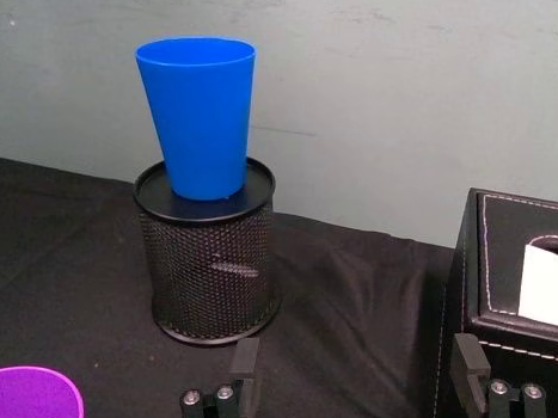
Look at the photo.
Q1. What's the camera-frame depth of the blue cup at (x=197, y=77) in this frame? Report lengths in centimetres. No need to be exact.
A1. 23 cm from the camera.

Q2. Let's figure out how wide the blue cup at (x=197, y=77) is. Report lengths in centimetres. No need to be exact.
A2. Something like 5 cm.

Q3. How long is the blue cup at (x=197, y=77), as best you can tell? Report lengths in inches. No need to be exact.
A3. Looks like 4 in.

